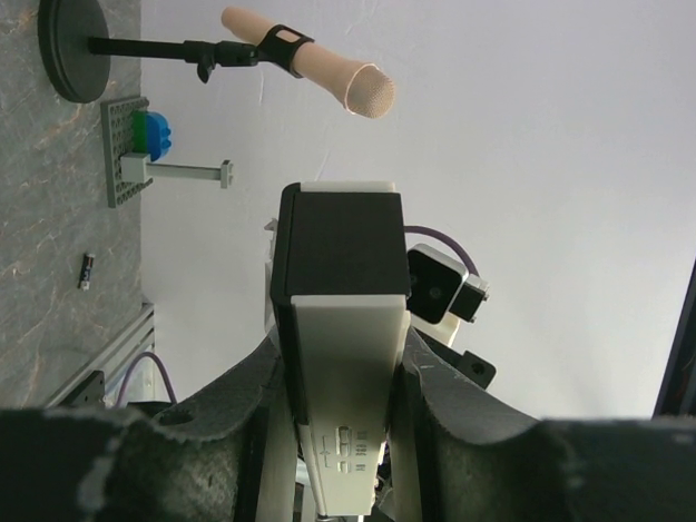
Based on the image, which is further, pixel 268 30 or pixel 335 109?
pixel 335 109

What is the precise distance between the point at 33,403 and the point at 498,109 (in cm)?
72.2

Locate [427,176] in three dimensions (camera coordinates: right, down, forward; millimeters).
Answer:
(127, -136, 770)

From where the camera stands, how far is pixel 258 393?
83mm

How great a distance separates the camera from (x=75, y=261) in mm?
536

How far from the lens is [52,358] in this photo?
508mm

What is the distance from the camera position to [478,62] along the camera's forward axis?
0.730m

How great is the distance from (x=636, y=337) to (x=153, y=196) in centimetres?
87.0

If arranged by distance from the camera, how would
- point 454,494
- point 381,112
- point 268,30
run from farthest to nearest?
point 268,30 → point 381,112 → point 454,494

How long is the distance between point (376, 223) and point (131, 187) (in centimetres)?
64.8

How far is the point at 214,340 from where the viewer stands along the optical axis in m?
0.824

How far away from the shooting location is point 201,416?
7.0 centimetres

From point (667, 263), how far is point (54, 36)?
0.938m

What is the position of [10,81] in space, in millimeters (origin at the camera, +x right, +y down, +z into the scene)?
(-283, -150, 398)

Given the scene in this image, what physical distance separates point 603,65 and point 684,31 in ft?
0.438

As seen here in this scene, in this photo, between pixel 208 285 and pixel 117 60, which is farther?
pixel 208 285

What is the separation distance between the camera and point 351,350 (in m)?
0.087

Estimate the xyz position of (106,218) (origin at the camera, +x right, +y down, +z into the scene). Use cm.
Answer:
(-30.5, -5.4, 60.4)

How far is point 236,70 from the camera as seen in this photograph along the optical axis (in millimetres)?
712

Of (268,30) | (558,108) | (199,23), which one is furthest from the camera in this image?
(558,108)

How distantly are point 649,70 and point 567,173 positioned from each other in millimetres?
197

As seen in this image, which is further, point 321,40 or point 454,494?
point 321,40

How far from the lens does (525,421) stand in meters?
0.069
